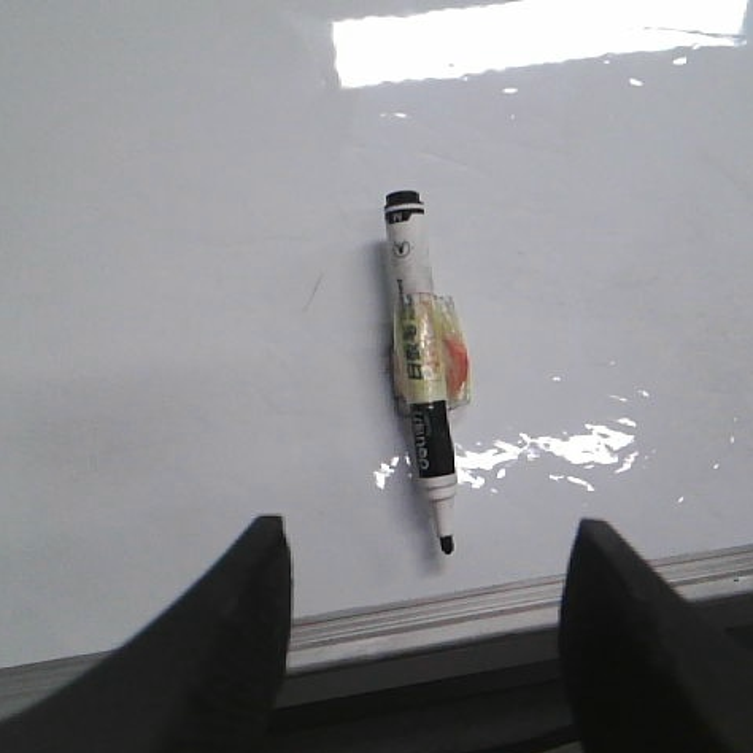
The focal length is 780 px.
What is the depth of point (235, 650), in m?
0.08
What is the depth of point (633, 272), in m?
0.33
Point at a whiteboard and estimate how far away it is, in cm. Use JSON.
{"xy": [680, 223], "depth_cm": 33.4}
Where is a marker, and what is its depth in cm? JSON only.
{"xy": [423, 372], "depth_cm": 29.4}
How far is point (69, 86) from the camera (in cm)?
30.7
